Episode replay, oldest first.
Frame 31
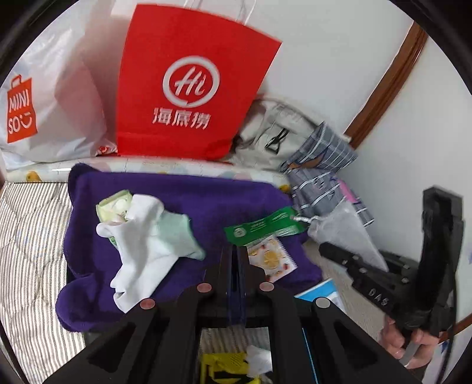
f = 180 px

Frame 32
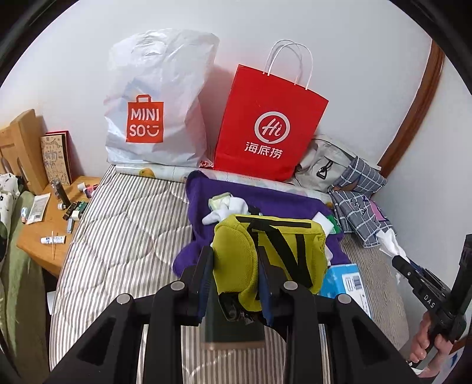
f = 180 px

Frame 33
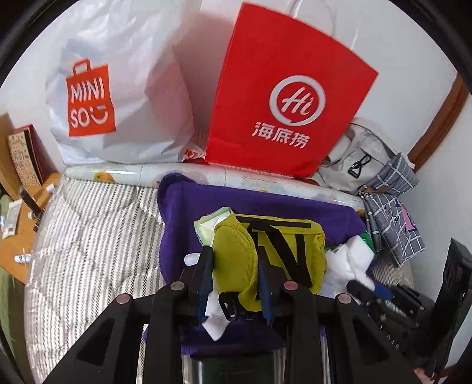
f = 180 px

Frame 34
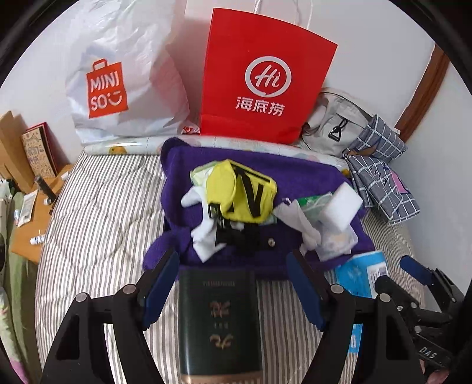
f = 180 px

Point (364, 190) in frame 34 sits 331 millimetres from the camera.
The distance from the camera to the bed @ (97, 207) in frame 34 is 239 millimetres.
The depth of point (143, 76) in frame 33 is 133 millimetres.
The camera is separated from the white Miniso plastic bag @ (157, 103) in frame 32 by 281 millimetres.
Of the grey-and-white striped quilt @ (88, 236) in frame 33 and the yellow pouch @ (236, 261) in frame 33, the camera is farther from the grey-and-white striped quilt.
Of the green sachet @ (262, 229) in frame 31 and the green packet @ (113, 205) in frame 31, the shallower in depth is the green packet.
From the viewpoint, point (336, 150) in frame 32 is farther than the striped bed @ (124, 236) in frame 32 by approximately 154 millimetres.
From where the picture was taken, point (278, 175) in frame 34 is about 332 millimetres away.
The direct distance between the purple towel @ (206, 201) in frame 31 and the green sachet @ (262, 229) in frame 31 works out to 100 millimetres.
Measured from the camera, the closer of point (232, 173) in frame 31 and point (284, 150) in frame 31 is point (232, 173) in frame 31.
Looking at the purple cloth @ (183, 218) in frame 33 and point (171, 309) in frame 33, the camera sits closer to point (171, 309) in frame 33.
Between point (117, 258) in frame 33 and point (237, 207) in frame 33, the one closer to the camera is point (117, 258) in frame 33.
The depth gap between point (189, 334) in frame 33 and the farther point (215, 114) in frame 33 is 86 millimetres.
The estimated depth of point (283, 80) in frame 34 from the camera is 264 millimetres.
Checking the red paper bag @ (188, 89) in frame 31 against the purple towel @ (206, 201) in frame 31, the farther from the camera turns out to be the purple towel.
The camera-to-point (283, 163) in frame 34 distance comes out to 327 millimetres.
